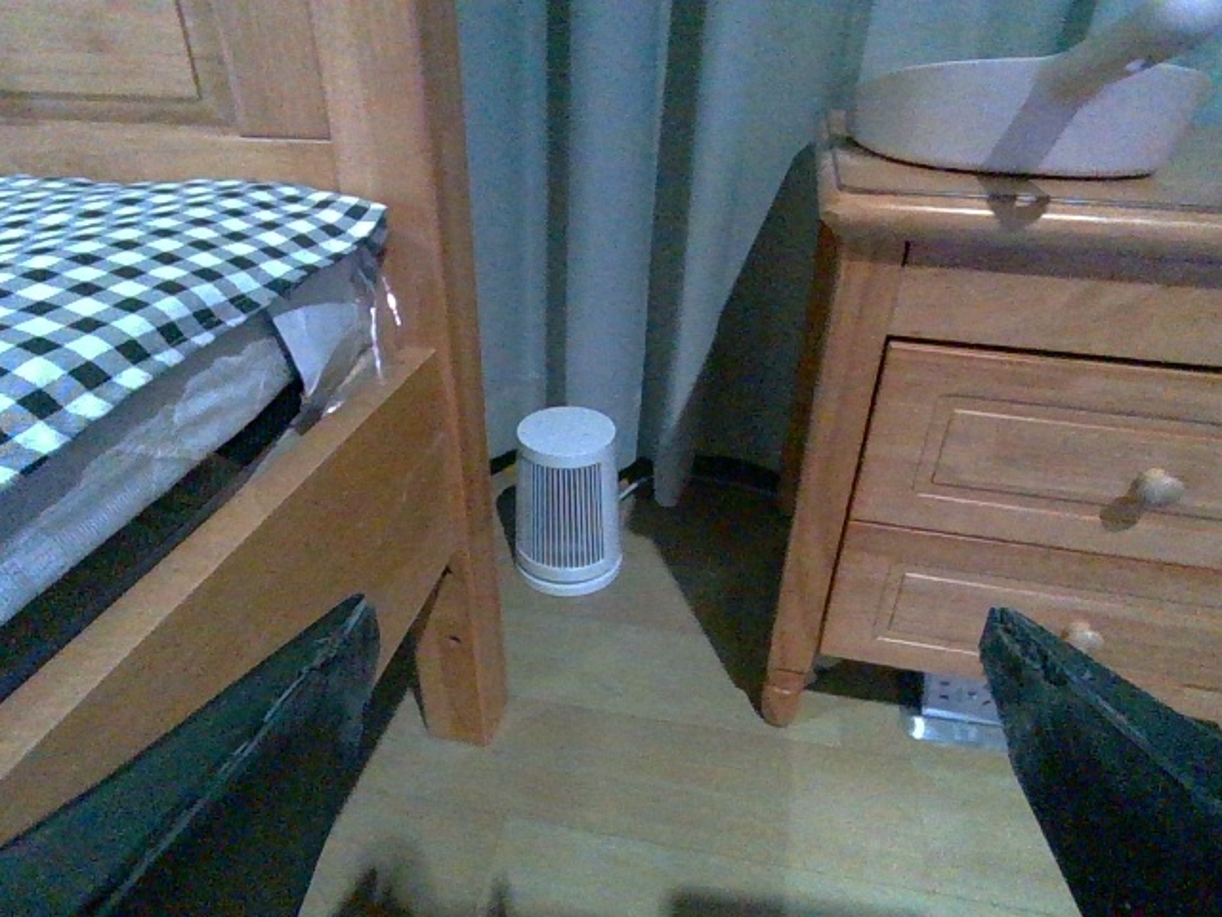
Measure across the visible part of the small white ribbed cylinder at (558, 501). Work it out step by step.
True size ≈ 11.8 cm
Edge pixels: (516, 501), (619, 501)
Size in pixels = 619 - 516 = 103 px
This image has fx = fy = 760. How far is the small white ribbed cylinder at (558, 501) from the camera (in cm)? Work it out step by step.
Depth = focal length × true size / size in pixels = 760 × 11.8 / 103 = 87.1 cm
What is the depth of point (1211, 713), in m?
0.555
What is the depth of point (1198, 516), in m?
0.471
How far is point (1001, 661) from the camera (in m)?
0.095
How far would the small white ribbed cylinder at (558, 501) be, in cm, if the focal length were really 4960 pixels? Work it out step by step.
Depth = focal length × true size / size in pixels = 4960 × 11.8 / 103 = 568.2 cm
